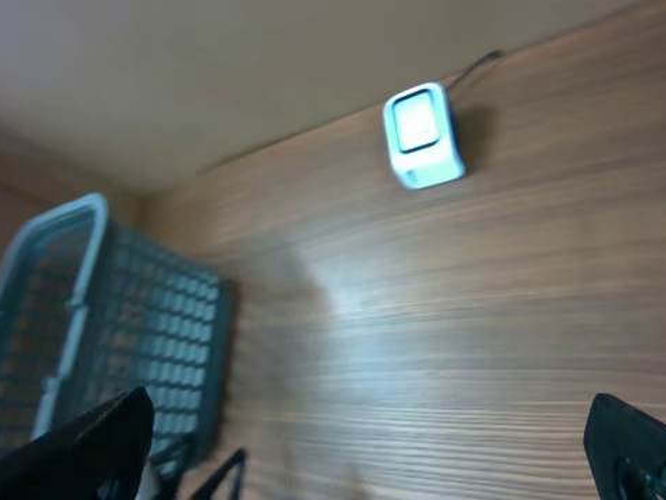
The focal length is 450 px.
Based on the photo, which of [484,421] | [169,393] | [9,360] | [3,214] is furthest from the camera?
[3,214]

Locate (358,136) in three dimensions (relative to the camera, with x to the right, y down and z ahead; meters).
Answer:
(0.047, -0.201, 0.799)

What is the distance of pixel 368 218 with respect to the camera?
720 mm

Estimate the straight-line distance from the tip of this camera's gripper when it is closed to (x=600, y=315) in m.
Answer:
0.477

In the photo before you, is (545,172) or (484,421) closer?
(484,421)

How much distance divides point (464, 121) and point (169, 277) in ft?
1.690

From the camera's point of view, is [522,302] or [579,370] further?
[522,302]

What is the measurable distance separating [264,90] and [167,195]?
45.2cm

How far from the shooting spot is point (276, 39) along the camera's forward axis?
2.232 feet

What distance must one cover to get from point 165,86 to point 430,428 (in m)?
0.696

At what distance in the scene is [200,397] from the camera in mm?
745

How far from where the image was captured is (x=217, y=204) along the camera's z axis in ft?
3.222

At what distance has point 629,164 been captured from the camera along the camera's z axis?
0.509 meters

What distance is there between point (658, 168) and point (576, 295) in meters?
0.175

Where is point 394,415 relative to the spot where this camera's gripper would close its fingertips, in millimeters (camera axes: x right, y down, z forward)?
(73, 181, 485)

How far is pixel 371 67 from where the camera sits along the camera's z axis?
2.360 feet

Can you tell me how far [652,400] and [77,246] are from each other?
33.11 inches

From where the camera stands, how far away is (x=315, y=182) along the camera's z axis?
82.4 centimetres

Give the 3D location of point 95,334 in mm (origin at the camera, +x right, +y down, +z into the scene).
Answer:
(-305, 108, 603)

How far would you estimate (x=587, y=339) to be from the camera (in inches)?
18.64

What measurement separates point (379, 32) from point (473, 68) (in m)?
0.163

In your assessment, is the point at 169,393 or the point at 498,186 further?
the point at 169,393

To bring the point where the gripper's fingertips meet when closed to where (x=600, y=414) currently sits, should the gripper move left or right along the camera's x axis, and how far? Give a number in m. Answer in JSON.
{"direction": "right", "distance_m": 0.046}

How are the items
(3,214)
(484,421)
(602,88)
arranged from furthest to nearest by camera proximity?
(3,214), (602,88), (484,421)

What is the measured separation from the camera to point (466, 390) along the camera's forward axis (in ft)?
1.754

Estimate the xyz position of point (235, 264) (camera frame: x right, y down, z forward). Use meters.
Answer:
(-0.184, 0.028, 0.877)

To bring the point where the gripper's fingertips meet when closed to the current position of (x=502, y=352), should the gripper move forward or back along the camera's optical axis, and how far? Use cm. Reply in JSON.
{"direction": "forward", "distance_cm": 42.9}
